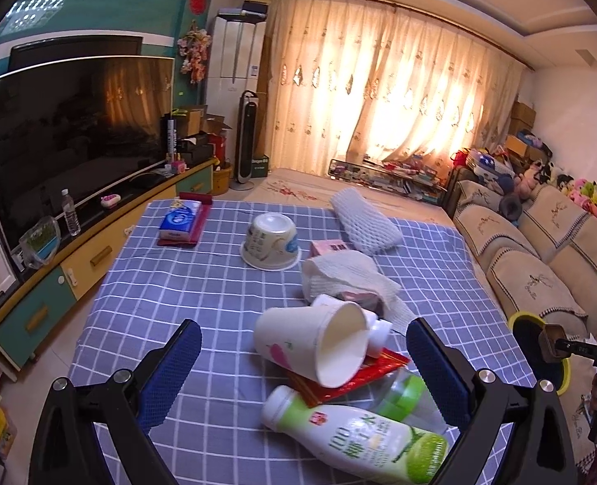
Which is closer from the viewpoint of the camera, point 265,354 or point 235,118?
point 265,354

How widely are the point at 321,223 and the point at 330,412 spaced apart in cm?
33.9

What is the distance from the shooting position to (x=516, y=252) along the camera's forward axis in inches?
44.83

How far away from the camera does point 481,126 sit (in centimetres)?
211.3

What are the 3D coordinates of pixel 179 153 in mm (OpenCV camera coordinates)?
(-912, -688, 1712)

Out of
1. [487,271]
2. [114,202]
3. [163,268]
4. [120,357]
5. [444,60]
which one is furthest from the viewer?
[444,60]

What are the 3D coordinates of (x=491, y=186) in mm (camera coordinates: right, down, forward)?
(1775, -542, 1803)

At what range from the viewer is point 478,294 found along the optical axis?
1.201 feet

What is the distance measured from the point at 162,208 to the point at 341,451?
1.536 ft

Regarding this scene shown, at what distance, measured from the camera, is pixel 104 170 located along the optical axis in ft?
3.898

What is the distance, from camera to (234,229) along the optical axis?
16.48 inches

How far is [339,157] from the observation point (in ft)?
8.959

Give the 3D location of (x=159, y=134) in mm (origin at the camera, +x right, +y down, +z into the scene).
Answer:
(-1053, -832, 1587)

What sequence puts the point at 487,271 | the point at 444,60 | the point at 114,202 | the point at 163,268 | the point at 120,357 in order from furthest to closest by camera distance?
the point at 444,60 > the point at 487,271 > the point at 114,202 > the point at 163,268 > the point at 120,357

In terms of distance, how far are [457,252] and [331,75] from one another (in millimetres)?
2571

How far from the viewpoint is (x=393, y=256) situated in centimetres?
42.4

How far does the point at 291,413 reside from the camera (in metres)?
0.159

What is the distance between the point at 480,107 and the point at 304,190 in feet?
7.497

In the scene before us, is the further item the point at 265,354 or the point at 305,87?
the point at 305,87

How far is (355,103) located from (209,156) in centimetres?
162.5

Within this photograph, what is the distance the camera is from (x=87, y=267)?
0.947 m

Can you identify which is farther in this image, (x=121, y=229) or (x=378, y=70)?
(x=378, y=70)

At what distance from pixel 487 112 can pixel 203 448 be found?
3.335m
